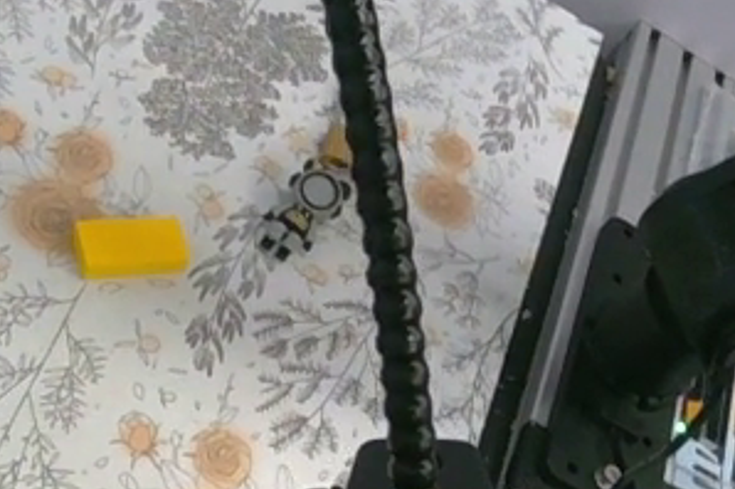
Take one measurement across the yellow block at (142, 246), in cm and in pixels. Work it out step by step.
Physical size ≈ 5.1 cm
Opposite edges: (75, 249), (186, 245)
Apparent size = √((186 - 75)² + (249 - 245)²) = 111 px
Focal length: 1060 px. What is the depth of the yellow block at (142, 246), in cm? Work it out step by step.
Distance = focal length · physical size / apparent size = 1060 · 5.1 / 111 = 48.7 cm
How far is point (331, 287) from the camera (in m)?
0.56
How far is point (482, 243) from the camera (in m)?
0.62
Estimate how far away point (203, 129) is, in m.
0.57
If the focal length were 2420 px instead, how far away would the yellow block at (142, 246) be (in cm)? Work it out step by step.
Distance = focal length · physical size / apparent size = 2420 · 5.1 / 111 = 111.2 cm
